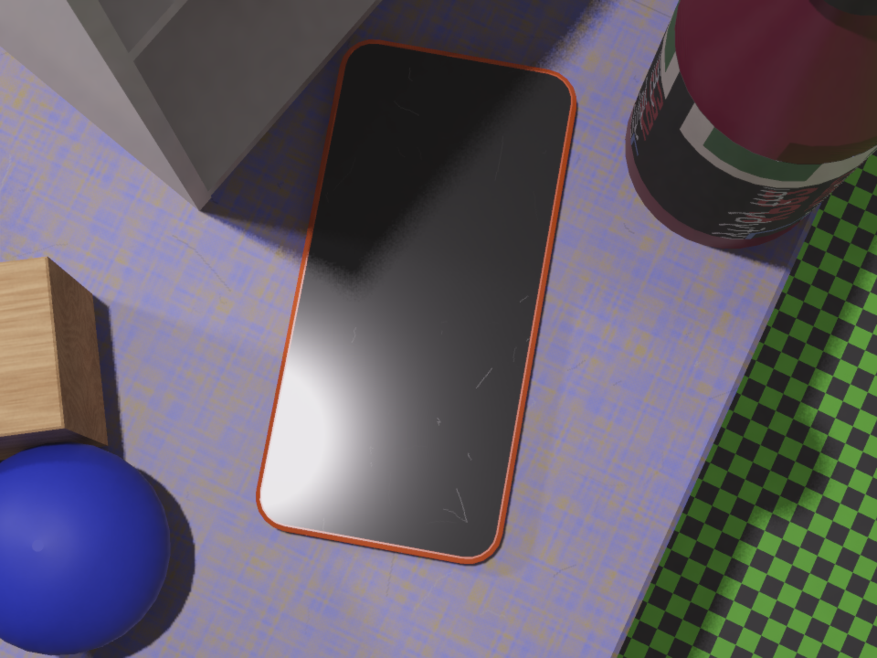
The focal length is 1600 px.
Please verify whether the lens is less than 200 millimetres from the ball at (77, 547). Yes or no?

no

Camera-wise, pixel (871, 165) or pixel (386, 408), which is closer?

Looks like pixel (386, 408).

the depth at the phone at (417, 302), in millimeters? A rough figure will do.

It's roughly 497 millimetres from the lens.

